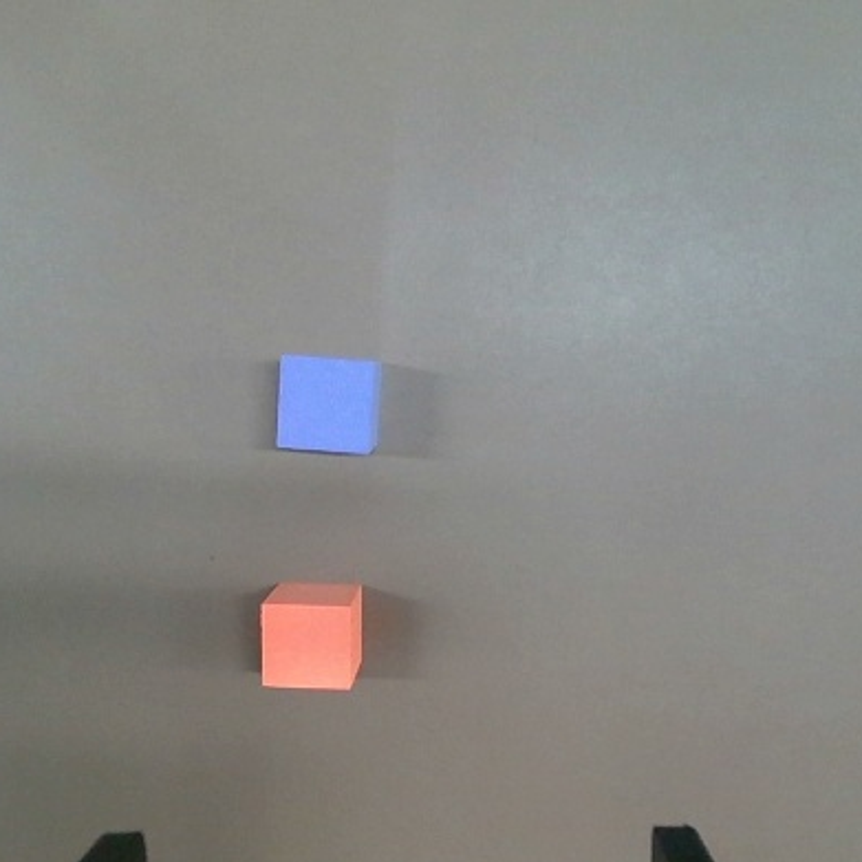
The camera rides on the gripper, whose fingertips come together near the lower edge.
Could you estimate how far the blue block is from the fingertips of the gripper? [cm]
approx. 42.0 cm
